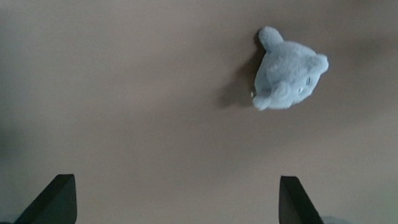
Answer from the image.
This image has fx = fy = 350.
What's the sideways correction so the jaws line up with the plush toy at column 289, row 77? Report lengths in centimetres. Number only. Use signs: + is right. +12.0
The plush toy at column 289, row 77 — how far ahead of the fingertips along the approach axis? Report lengths in centimetres. Number only. 26.1
In the wrist camera image, does the gripper need to move up or down to point straight at the plush toy at column 289, row 77? up
